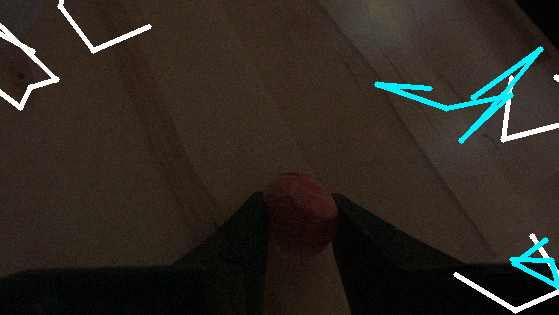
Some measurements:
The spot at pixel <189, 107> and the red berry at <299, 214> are 6.6 cm apart.
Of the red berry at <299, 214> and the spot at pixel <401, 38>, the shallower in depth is the red berry at <299, 214>.
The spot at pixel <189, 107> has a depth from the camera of 11.9 cm.
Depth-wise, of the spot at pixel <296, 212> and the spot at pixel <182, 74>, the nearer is the spot at pixel <296, 212>.
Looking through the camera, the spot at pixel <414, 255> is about 6.3 cm away.
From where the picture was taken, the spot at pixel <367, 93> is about 13.7 cm away.
